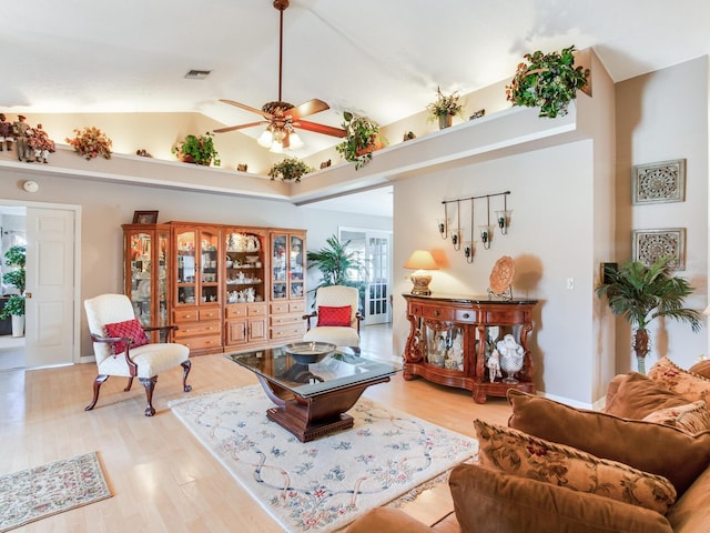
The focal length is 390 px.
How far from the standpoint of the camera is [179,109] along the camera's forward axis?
17.9ft

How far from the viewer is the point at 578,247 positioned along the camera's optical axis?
359 centimetres

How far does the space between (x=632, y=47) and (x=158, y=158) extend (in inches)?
219

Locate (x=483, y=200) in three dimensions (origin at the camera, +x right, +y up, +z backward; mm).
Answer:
(1407, 725, -4297)

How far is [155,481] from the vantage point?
239 cm

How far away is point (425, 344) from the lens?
4410 millimetres

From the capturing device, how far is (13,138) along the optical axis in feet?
14.2

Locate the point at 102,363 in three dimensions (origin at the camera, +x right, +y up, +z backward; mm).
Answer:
(-2357, -906, -3654)

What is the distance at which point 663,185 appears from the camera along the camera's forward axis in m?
3.59

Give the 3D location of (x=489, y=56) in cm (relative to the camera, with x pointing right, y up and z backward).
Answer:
(124, 193, -360)

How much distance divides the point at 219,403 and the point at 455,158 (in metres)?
3.35

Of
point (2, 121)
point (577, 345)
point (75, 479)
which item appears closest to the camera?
point (75, 479)

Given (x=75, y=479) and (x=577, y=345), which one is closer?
(x=75, y=479)

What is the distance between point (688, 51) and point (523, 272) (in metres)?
2.28

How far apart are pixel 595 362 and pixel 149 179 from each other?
5.59 m

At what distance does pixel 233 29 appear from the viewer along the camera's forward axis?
3.51 metres

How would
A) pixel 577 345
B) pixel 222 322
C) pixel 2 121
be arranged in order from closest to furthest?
pixel 577 345 < pixel 2 121 < pixel 222 322

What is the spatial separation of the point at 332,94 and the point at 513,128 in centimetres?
234

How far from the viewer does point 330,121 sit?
5.46 metres

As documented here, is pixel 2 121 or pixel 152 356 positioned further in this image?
pixel 2 121

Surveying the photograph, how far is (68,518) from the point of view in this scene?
2051mm

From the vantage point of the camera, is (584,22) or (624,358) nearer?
(584,22)

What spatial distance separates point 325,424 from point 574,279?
258cm
